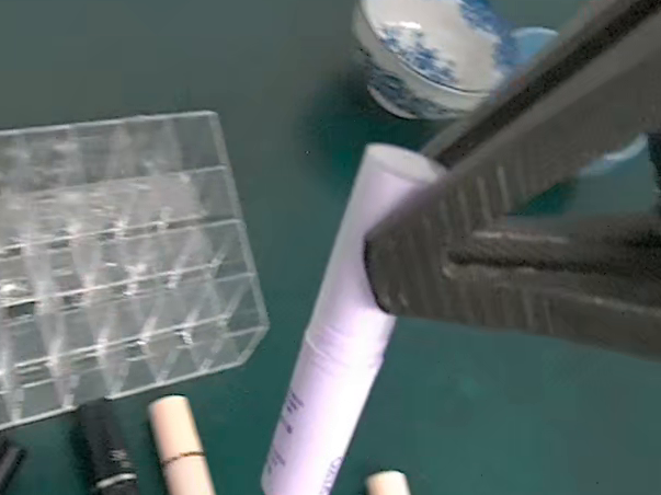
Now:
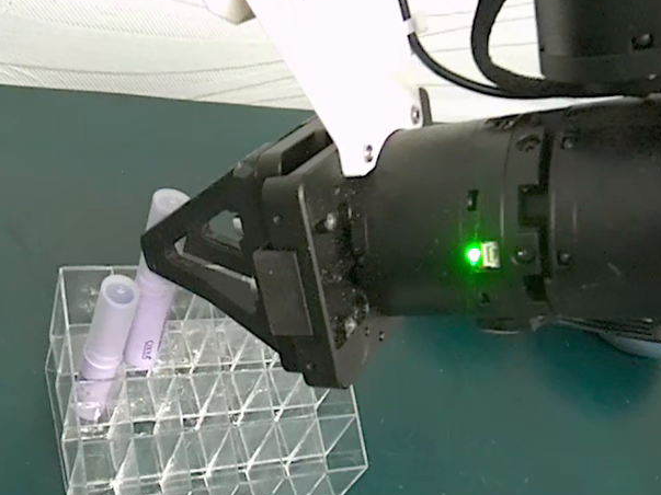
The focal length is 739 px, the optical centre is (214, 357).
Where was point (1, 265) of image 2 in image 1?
out of view
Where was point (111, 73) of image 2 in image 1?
out of view
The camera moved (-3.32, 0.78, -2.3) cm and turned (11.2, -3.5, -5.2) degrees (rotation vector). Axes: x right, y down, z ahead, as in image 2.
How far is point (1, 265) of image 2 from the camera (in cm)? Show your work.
Match in image 1: out of view, so can't triangulate
Depth: about 42.2 cm
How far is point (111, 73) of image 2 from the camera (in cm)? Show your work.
Match in image 1: out of view, so can't triangulate
Depth: about 54.8 cm
